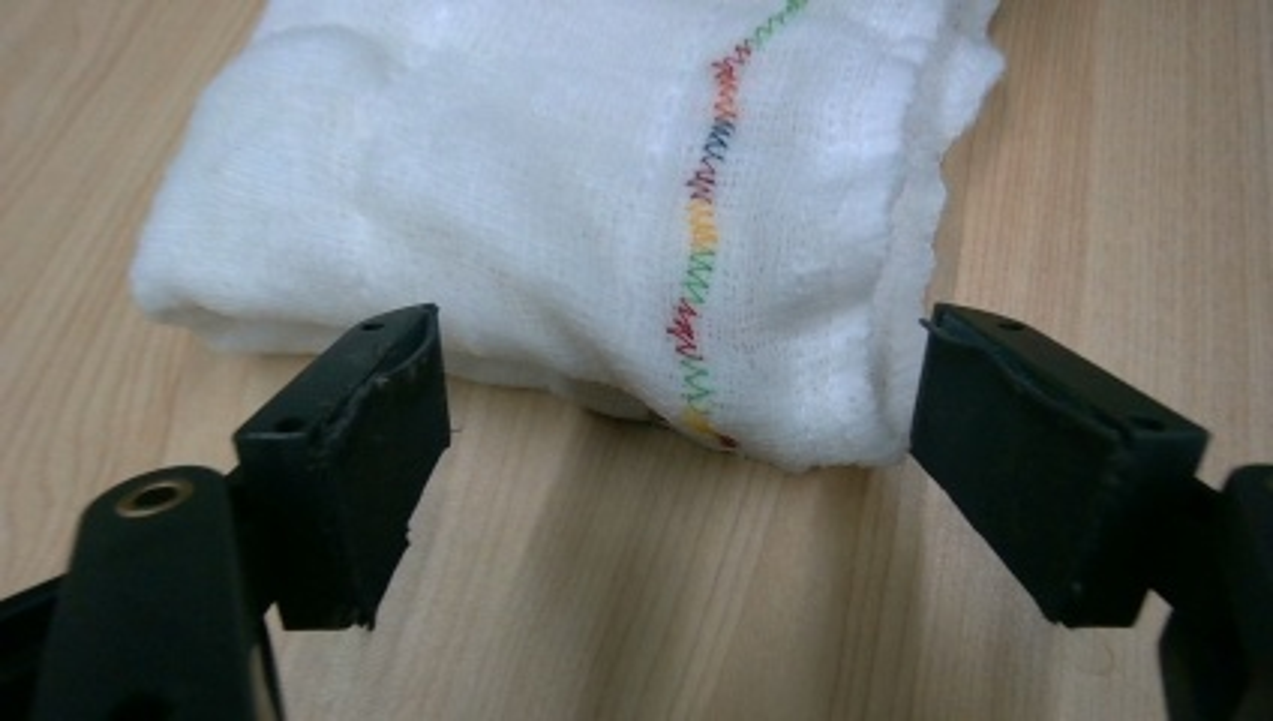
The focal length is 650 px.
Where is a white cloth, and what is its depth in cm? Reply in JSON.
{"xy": [634, 175], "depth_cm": 10.8}
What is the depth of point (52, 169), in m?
0.169
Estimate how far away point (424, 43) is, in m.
0.123
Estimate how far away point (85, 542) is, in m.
0.061
